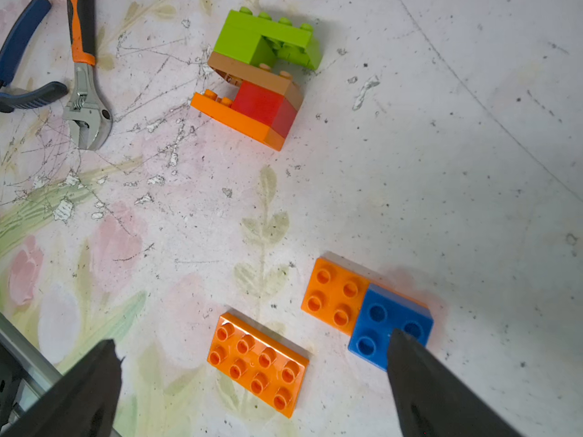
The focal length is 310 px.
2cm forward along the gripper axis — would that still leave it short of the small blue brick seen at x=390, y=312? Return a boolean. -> true
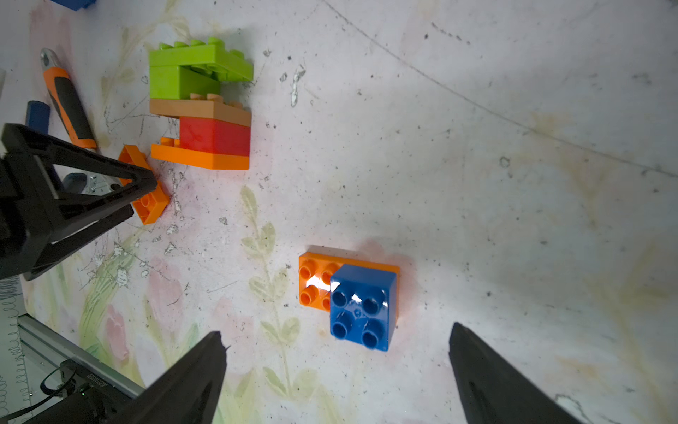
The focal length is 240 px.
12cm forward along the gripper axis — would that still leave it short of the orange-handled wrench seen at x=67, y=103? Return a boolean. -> true
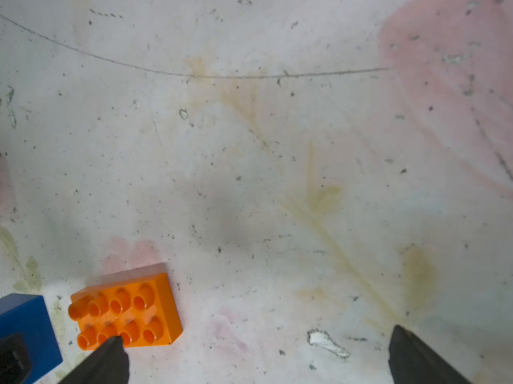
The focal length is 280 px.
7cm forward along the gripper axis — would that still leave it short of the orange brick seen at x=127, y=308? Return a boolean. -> false
